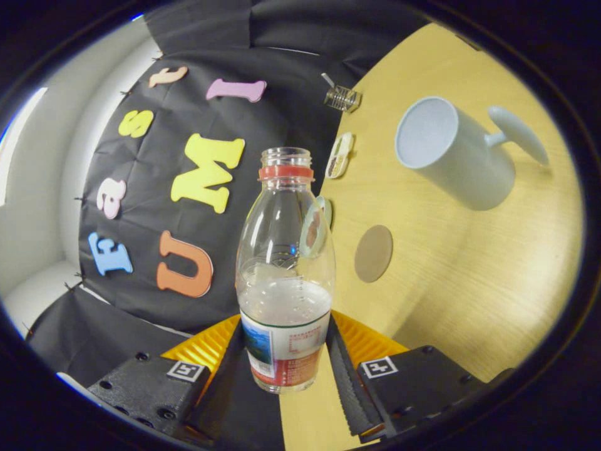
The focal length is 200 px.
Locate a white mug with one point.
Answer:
(452, 153)

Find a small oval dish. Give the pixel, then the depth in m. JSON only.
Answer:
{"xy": [340, 155], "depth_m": 0.541}

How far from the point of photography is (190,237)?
2.598 feet

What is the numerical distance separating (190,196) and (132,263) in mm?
538

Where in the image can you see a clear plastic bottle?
[287,276]

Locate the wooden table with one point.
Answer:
(464, 282)

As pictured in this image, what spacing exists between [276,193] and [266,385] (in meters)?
0.159

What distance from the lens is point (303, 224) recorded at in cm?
10.5

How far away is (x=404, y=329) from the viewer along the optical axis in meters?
0.179

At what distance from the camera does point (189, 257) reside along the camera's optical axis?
2.625ft

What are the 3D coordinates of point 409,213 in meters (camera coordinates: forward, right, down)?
(0.252, 0.148, -0.019)

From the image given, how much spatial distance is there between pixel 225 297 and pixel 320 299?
0.870 meters

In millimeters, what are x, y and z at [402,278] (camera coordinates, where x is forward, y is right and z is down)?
(223, 127, 72)

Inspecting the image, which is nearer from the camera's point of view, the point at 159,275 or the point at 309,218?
the point at 309,218

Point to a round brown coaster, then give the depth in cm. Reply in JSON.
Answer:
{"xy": [374, 254], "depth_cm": 29.7}

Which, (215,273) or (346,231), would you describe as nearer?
(346,231)

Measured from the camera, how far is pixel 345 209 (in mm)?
450

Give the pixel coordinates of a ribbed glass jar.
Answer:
(343, 97)

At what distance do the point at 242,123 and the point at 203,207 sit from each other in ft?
1.476

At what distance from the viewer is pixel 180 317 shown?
829 mm

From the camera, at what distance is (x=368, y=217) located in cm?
34.8

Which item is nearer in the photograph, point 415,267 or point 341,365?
point 341,365

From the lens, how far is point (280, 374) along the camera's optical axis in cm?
10.1
